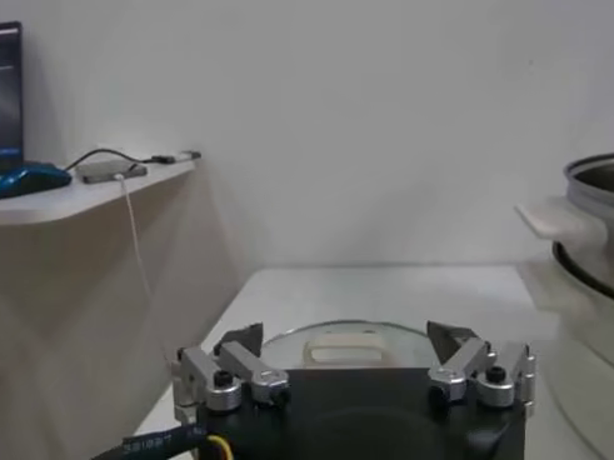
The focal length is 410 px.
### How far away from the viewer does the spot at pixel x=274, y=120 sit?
approx. 69.4 centimetres

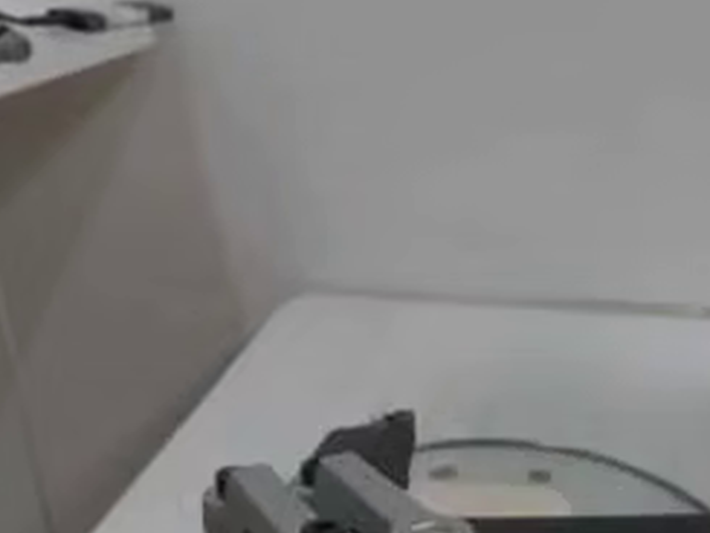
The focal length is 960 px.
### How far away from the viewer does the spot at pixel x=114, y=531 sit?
approx. 52.4 centimetres

